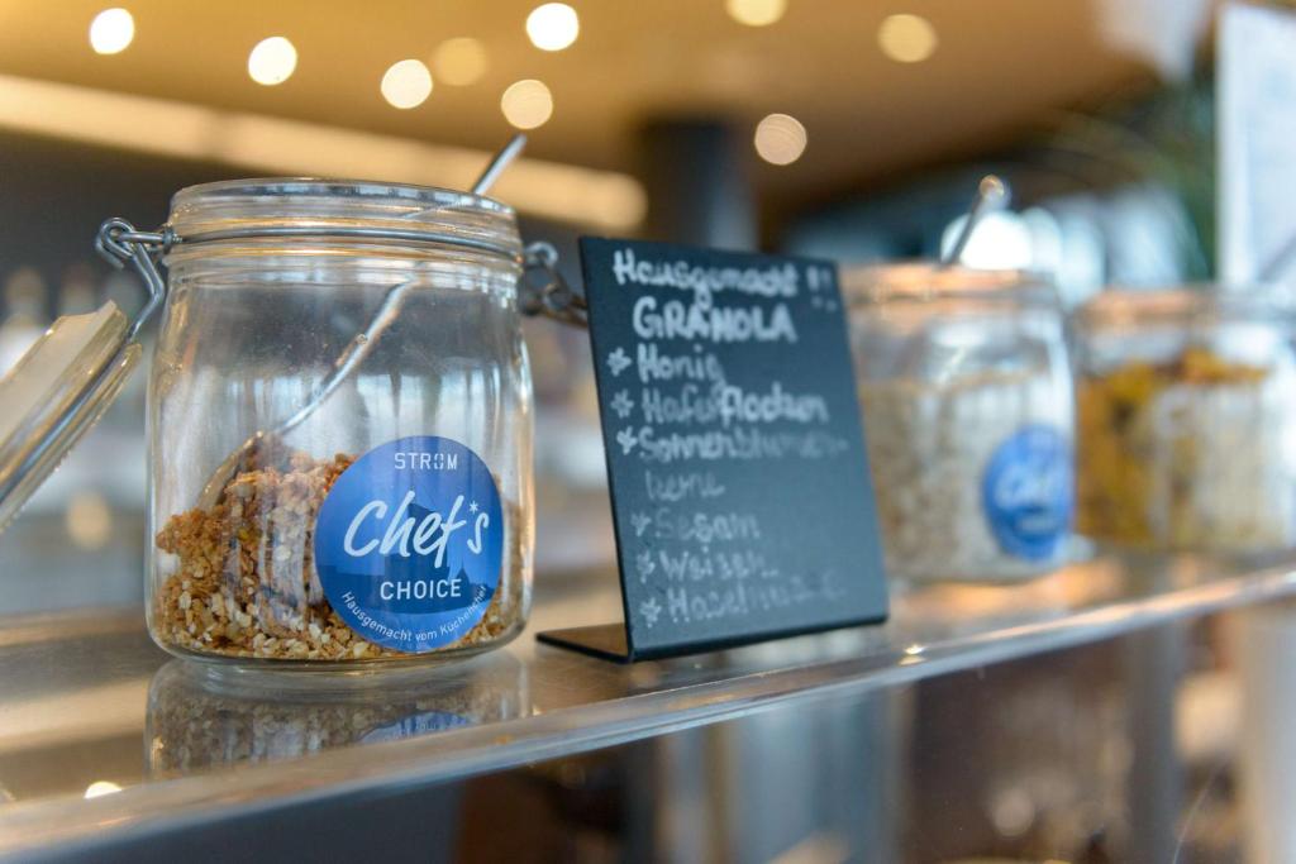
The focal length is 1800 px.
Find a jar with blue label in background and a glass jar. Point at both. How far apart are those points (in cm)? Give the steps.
Jar with blue label in background: pixel (965, 419), depth ≈ 73.7 cm
Glass jar: pixel (337, 424), depth ≈ 54.7 cm
Gap in the image plane ≈ 22.4 cm
Depth gap = 73.7 - 54.7 = 19.0 cm
Straight-line distance = √(gap in the image plane² + depth gap²) = √(22.4² + 19.0²) = 29.4 cm
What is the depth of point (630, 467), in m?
0.595
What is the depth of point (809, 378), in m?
0.664
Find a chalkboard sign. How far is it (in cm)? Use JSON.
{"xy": [725, 448], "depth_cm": 62.7}
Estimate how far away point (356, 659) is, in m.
0.541
